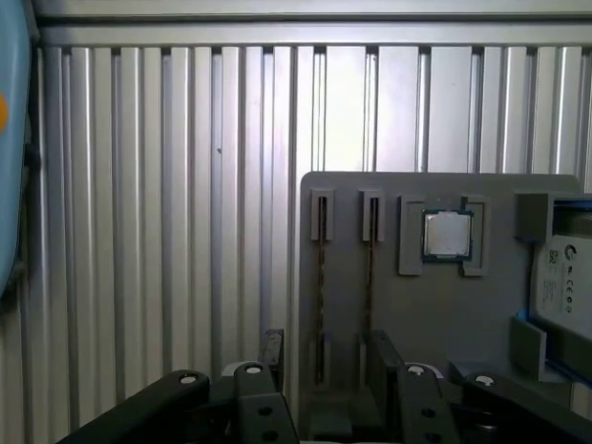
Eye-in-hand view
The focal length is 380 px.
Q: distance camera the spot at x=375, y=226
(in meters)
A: 0.27 m
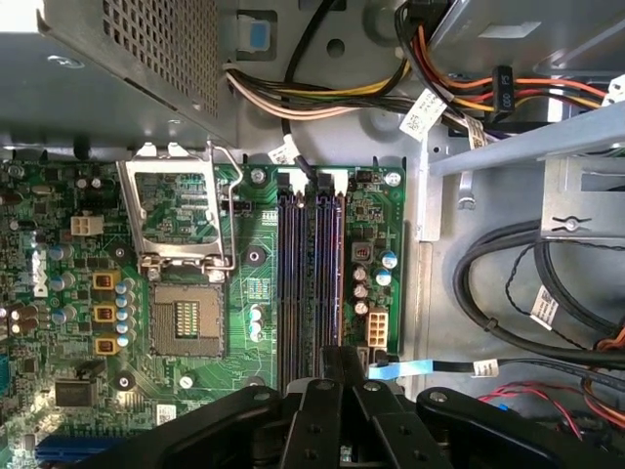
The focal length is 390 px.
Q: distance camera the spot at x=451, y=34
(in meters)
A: 0.15 m
